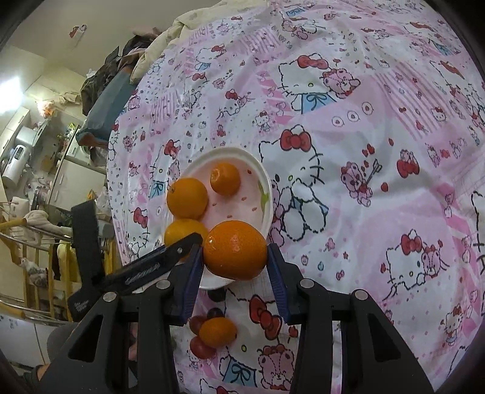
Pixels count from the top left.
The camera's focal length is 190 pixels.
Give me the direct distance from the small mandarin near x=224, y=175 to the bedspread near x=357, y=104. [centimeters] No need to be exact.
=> 19 cm or so.
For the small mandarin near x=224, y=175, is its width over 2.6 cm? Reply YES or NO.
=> YES
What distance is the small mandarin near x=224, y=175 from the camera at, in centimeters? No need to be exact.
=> Approximately 24 cm.
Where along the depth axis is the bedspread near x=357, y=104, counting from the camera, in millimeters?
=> Roughly 167 mm from the viewpoint.
